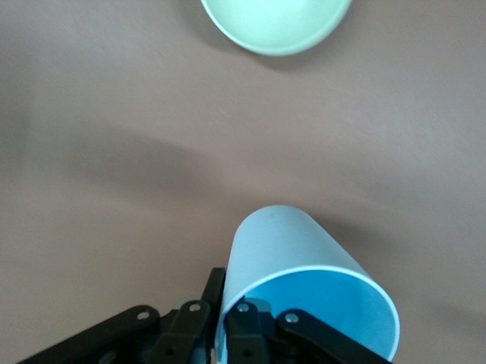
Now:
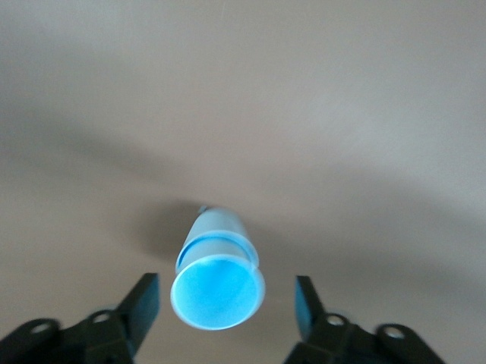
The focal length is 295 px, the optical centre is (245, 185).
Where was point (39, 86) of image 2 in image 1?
[194, 196]
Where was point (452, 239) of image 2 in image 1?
out of view
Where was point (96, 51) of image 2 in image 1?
[241, 164]
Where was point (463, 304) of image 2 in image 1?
out of view
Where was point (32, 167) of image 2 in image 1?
[185, 260]
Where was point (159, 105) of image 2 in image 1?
[293, 201]
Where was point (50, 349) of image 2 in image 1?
on the gripper
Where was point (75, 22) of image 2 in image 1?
[225, 143]
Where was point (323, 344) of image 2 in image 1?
on the gripper
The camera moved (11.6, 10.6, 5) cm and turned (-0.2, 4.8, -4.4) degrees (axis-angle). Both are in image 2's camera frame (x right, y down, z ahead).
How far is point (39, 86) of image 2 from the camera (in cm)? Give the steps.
In image 1: (194, 196)
Lens distortion: small
Corrected for the turn = (194, 196) rotated by (0.2, -4.8, 4.4) degrees = (167, 190)
Shift in x = 167 - 39 = 128 px
Pixels from centre = 167 - 245 = -78 px
Depth = (focal length * move right - pixels from centre * move ahead) / shift = (295 * 11.6 - (-78) * 5) / 128 = (3422 - (-390)) / 128 = 3812 / 128 = 29.8 cm
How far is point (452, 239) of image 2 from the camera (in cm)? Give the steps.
In image 1: out of view, so can't triangulate
Depth ≈ 39.0 cm
